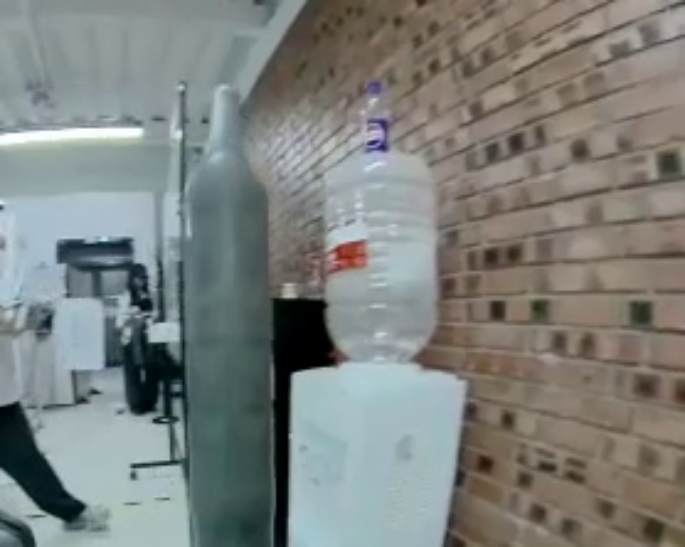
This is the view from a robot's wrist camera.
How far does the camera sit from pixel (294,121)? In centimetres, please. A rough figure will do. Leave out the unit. 181
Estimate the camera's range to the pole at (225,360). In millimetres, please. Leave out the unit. 89
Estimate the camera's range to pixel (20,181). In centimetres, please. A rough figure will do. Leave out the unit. 286
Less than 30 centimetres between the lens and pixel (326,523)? no
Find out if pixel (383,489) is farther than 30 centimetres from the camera yes
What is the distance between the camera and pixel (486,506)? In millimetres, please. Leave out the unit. 791
